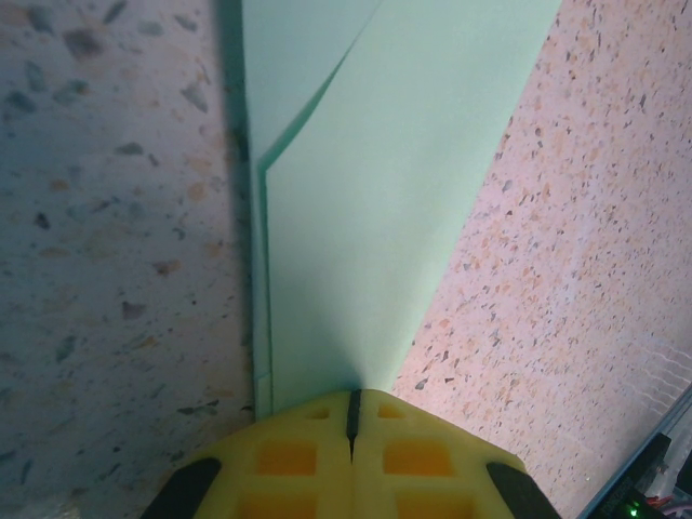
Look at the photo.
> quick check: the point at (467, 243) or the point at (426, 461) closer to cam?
The point at (426, 461)
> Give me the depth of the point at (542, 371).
Approx. 159mm
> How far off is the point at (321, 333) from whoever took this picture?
Approx. 80mm
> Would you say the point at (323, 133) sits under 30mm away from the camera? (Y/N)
N
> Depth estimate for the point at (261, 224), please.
Approx. 65mm
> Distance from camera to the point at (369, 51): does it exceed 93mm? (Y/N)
N
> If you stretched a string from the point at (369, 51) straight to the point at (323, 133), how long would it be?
Approx. 14mm
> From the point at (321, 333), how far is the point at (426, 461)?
Approx. 29mm
